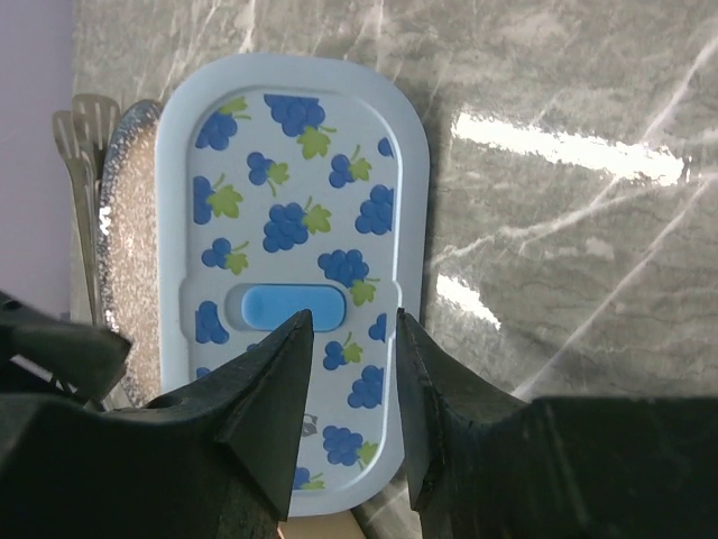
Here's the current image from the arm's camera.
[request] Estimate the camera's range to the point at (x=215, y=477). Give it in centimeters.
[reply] about 6.2 centimeters
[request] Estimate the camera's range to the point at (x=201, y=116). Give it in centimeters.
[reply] about 15.7 centimeters
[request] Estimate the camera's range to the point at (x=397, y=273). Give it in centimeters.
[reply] about 17.8 centimeters
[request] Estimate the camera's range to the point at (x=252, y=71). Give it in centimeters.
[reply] about 15.7 centimeters
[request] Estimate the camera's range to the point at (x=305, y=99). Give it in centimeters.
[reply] about 16.2 centimeters
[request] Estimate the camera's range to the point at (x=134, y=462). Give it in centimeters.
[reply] about 4.6 centimeters
